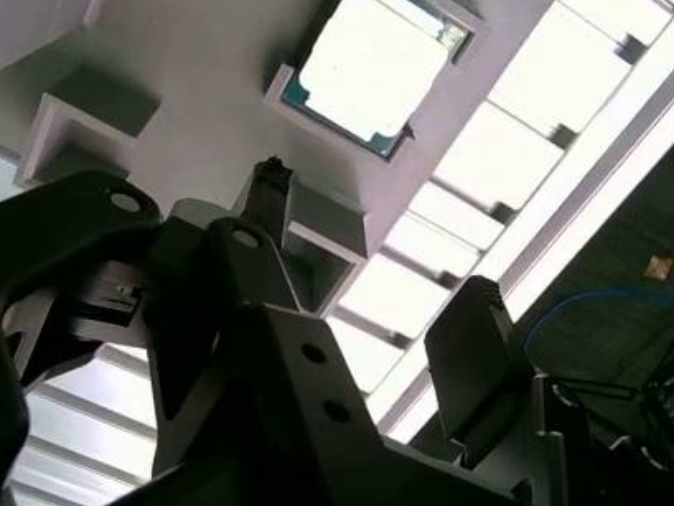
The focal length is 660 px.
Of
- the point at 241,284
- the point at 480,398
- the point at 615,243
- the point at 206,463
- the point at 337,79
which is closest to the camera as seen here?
the point at 206,463

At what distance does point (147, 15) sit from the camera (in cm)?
24.1

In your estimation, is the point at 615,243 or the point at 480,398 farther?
the point at 615,243

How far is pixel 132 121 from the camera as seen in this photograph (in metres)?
0.234

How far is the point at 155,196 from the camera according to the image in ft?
0.903

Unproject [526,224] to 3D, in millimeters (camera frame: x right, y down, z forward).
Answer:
(83, -12, 290)

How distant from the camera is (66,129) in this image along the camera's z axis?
0.247m

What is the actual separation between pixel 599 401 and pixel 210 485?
4.591 ft

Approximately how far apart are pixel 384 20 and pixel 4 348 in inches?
7.49

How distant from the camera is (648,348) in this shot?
1.321m

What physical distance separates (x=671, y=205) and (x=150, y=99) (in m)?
1.137

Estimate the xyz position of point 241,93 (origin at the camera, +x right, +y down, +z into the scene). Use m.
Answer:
(-0.037, -0.061, 0.255)

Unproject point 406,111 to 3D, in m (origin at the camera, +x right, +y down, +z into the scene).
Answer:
(0.025, -0.052, 0.245)

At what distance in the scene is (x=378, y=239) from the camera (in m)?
0.287

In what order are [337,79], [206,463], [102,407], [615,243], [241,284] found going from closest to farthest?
[206,463] < [241,284] < [337,79] < [102,407] < [615,243]

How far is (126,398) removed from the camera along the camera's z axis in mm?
329

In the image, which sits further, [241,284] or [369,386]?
[369,386]

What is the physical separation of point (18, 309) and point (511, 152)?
0.228 meters

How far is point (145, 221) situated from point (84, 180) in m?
0.013

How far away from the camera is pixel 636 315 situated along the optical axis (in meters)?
1.285

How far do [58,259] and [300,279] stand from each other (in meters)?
0.197

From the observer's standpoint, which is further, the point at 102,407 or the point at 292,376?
the point at 102,407

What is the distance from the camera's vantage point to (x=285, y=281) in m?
0.110
